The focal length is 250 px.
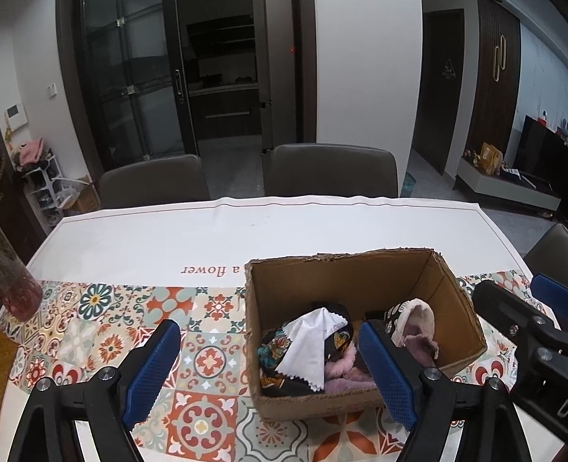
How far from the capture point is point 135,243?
536 millimetres

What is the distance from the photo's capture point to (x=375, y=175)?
0.68 meters

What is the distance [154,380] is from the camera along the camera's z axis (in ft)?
0.25

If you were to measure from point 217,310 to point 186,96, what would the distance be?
1.37 m

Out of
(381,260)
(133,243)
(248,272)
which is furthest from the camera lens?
(133,243)

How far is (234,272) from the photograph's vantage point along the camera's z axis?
1.513 feet

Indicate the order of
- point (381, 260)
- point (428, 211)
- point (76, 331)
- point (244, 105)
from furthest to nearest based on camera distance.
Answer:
point (244, 105) → point (428, 211) → point (76, 331) → point (381, 260)

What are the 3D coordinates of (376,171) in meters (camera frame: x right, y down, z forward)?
(0.266, -0.176, 0.678)

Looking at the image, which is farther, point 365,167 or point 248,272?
point 365,167

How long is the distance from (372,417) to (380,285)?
0.596ft

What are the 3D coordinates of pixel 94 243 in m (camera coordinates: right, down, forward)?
(-0.513, 0.021, 0.542)

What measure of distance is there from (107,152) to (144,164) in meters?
1.24

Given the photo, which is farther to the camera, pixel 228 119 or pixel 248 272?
pixel 228 119

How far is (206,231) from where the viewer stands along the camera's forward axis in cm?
56.2

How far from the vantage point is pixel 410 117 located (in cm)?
124.9

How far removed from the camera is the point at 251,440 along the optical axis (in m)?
0.23

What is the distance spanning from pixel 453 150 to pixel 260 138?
2.47 meters

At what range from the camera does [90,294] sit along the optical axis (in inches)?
16.04

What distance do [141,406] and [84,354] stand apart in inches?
16.36

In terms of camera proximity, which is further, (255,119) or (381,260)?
(255,119)

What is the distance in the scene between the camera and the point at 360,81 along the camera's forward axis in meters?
1.14

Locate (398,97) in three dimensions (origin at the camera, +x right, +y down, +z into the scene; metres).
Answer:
(0.653, -0.768, 1.178)

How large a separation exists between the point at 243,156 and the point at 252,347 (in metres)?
2.79
